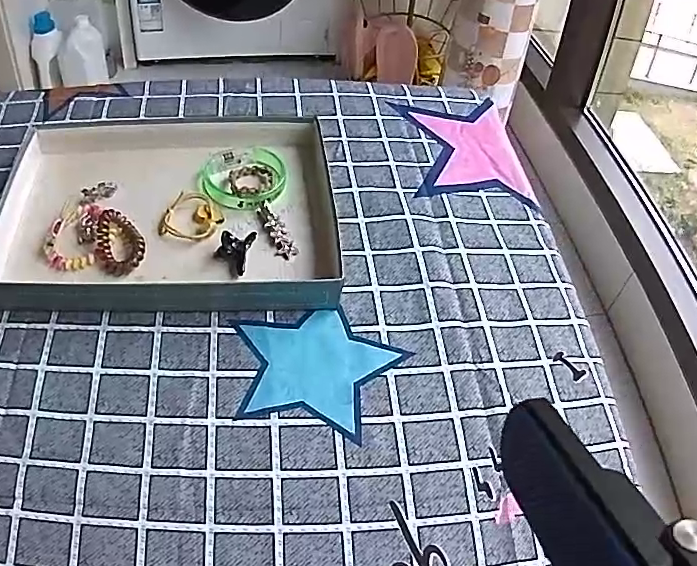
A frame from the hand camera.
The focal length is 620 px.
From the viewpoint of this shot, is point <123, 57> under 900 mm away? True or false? False.
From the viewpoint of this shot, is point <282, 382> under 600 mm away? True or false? True.
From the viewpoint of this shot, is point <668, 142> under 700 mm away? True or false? False.
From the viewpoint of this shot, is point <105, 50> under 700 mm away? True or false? False.
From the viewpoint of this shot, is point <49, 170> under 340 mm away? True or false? False.
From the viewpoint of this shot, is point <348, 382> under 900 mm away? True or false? True.
